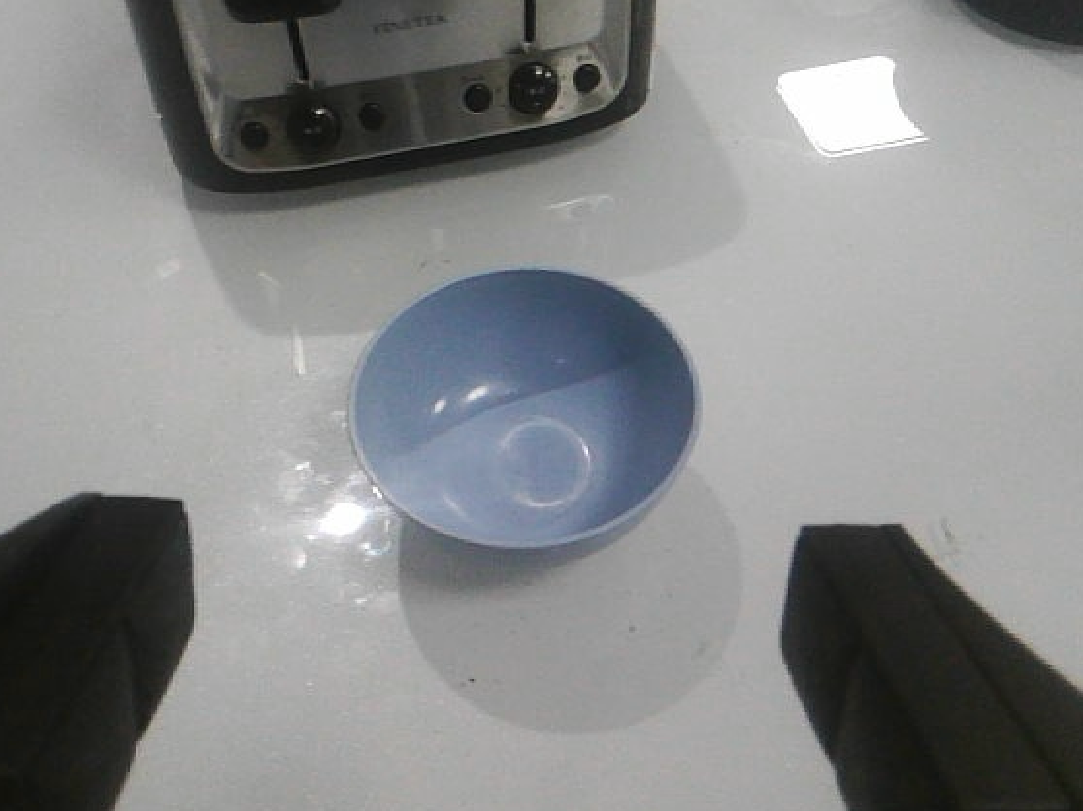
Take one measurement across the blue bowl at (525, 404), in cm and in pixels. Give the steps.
Physical size ≈ 13.3 cm
Opposite edges: (350, 409), (697, 409)
Apparent size = 697 - 350 = 347 px
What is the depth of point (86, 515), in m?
0.10
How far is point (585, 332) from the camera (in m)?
0.41
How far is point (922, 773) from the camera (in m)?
0.08
